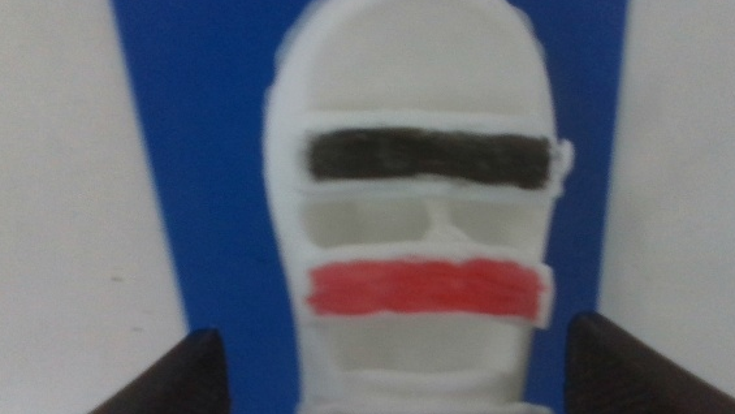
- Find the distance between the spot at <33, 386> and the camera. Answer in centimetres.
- Approx. 15.2 cm
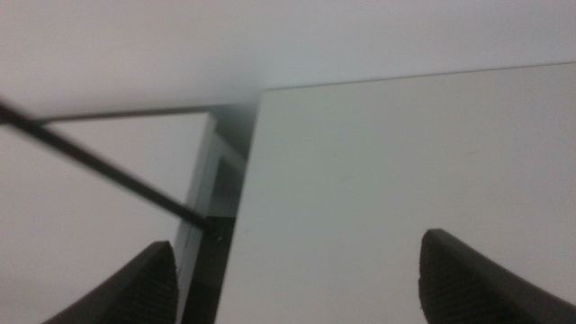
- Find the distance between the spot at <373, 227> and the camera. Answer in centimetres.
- Approx. 48.4 cm
